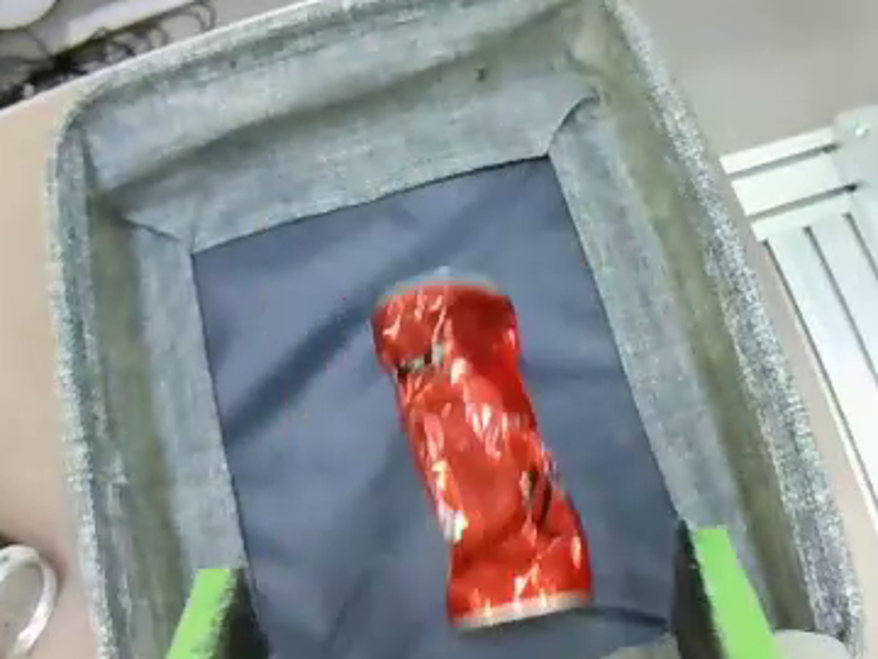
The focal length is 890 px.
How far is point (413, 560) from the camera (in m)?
0.32
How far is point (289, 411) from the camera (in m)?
0.34
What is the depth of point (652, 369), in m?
0.33
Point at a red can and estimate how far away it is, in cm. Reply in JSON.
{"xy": [449, 345], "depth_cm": 30.3}
